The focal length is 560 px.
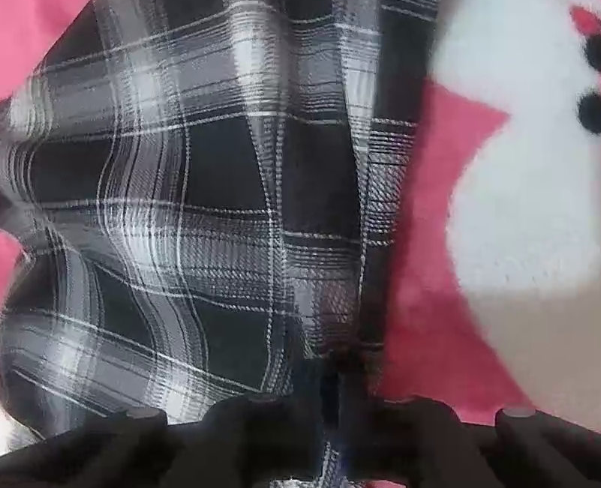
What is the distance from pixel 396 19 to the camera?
12.1cm

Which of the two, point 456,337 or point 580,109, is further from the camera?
point 456,337

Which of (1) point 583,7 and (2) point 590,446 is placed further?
(1) point 583,7

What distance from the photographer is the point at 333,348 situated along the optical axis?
5.43 inches

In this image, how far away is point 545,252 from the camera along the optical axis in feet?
0.406

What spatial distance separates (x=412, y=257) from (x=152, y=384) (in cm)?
9.0

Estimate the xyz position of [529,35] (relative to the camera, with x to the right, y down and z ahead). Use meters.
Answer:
(0.054, -0.050, 0.119)

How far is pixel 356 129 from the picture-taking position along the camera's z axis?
128 mm

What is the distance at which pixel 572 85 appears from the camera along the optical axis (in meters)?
0.116

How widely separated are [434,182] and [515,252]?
0.085 feet

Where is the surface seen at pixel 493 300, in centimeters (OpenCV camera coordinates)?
(4.7, 1.4, 13.2)

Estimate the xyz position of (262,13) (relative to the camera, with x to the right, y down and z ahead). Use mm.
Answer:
(-10, -56, 129)

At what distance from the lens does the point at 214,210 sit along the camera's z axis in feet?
0.479

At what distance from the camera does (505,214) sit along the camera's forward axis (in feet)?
0.420

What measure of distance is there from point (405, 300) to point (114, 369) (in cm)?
9.9

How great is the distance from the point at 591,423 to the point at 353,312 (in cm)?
6.6

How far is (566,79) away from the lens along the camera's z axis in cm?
11.6

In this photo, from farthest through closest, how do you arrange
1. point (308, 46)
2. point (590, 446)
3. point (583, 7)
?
point (308, 46) > point (583, 7) > point (590, 446)

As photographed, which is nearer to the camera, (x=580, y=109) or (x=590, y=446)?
(x=590, y=446)

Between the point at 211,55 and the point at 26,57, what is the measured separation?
137 mm

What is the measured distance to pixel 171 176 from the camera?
0.149 metres

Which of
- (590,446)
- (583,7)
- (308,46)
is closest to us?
(590,446)

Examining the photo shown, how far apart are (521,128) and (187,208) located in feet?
0.288
